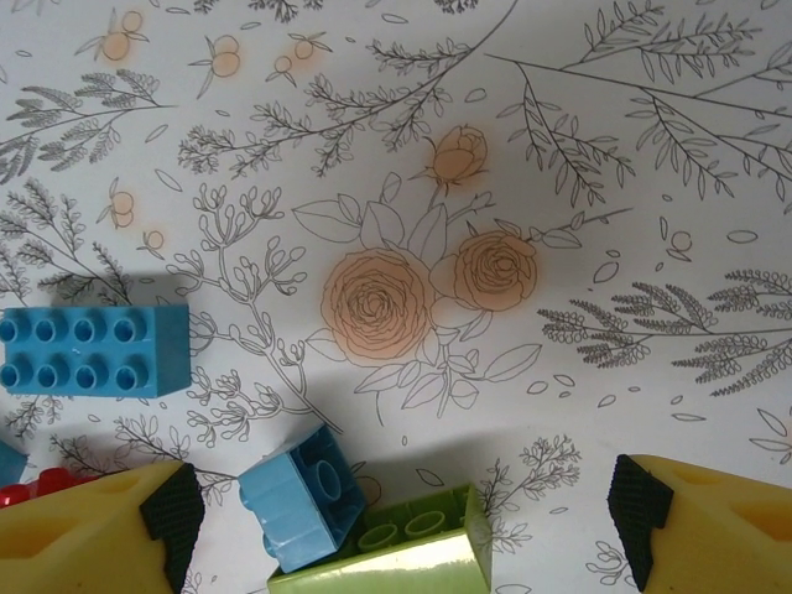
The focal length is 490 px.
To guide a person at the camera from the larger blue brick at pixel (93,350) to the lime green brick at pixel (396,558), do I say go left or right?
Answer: Right.
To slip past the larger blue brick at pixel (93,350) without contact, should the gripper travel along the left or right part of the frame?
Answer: Right.
